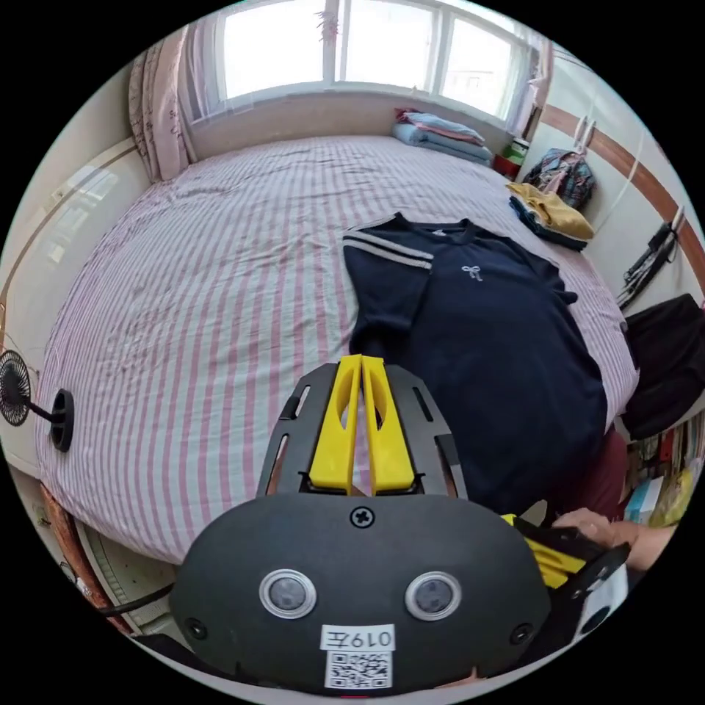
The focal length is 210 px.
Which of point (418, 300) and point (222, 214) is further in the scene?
point (222, 214)

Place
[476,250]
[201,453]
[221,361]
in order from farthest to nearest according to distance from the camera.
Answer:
[476,250] > [221,361] > [201,453]

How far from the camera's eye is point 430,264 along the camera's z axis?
464mm

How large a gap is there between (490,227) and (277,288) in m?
0.843

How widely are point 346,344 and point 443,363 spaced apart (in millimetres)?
195

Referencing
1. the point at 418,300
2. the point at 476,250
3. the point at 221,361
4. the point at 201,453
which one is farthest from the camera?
the point at 476,250

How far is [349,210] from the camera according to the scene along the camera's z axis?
62.3 centimetres

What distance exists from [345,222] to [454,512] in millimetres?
727

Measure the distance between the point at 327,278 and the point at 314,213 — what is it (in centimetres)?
34.5

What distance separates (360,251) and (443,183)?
0.823m

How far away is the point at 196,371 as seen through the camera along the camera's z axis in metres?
0.361

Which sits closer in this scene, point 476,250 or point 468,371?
point 468,371

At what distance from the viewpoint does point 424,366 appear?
38.7 cm

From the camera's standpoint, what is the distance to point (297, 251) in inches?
20.63

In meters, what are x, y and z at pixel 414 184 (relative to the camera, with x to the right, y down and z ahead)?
(0.264, -0.786, 0.740)

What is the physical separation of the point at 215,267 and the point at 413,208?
0.699 meters

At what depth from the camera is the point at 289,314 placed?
0.427 metres

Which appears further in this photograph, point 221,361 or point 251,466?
point 221,361

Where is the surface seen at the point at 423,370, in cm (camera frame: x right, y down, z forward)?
(12.7, 2.9, 38.5)

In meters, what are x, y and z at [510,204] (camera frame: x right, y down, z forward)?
(0.898, -0.885, 0.811)

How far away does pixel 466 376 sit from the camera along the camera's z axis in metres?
0.376

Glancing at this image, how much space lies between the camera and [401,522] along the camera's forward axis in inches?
1.78

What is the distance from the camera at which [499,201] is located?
2.627 ft
